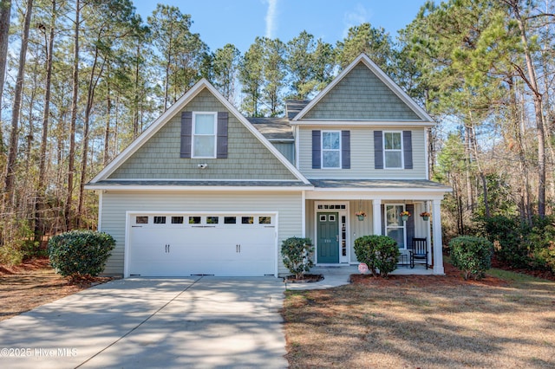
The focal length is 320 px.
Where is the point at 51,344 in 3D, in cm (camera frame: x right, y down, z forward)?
(-338, 240, 480)

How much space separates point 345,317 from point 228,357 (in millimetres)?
2612

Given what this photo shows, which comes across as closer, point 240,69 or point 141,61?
point 141,61

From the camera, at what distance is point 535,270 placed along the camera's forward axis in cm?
1120

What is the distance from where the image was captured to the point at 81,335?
17.0 feet

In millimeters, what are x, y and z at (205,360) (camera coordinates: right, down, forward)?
(-973, 2371, 4309)

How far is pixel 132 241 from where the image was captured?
1023 centimetres

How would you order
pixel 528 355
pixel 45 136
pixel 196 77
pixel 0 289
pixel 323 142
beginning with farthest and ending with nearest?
pixel 196 77, pixel 45 136, pixel 323 142, pixel 0 289, pixel 528 355

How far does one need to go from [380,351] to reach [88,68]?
2009 centimetres

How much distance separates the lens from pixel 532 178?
15.0 metres

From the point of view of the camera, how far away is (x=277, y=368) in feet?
13.3

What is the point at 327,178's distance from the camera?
12.0 metres

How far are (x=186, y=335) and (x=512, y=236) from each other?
1262cm

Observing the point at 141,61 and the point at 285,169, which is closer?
the point at 285,169

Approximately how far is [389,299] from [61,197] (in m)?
14.6

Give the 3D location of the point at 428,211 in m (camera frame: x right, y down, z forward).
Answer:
(5.84, 1.05, 12.38)

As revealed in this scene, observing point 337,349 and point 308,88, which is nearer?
point 337,349

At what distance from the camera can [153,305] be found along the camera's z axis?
22.9 ft

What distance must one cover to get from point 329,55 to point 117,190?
2174cm

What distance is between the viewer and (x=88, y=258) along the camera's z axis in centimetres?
897

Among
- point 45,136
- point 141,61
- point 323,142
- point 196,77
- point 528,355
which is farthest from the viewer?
point 196,77

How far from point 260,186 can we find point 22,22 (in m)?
13.4

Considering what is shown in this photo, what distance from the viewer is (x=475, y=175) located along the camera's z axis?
19.0 meters
